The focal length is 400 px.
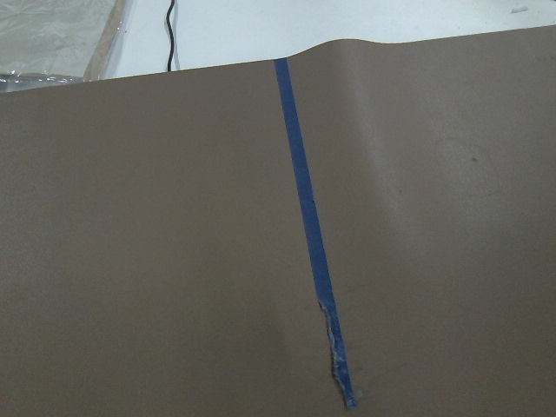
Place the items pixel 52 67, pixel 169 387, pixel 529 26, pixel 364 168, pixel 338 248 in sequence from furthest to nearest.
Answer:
pixel 529 26 > pixel 52 67 > pixel 364 168 > pixel 338 248 > pixel 169 387

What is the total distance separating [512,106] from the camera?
30.3 cm

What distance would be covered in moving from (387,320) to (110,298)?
6.68 inches

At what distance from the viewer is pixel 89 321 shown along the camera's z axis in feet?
0.81

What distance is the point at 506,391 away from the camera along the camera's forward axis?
0.725 ft

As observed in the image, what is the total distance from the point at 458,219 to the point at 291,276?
0.382 ft

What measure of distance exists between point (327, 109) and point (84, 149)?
18.4 centimetres

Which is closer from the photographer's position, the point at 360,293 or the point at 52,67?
the point at 360,293

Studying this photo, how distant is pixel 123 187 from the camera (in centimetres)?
28.4

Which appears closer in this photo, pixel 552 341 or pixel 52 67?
pixel 552 341

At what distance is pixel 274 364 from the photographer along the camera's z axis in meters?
0.23

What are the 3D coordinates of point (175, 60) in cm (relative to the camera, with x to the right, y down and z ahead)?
(-12.0, -17.6, 47.3)

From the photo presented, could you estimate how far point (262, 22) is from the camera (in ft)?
1.64

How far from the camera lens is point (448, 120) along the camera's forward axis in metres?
0.30

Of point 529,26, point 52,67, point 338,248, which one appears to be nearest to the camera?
point 338,248

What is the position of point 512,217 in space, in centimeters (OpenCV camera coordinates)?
(15.4, 0.4, 26.5)

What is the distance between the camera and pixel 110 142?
301mm

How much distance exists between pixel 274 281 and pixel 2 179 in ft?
0.69

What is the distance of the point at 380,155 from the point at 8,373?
0.893 ft

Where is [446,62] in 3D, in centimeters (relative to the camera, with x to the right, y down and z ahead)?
(13.5, -11.8, 32.3)

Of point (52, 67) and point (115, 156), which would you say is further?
point (52, 67)

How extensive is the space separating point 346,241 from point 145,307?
132mm

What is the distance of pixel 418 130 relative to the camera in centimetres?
29.6
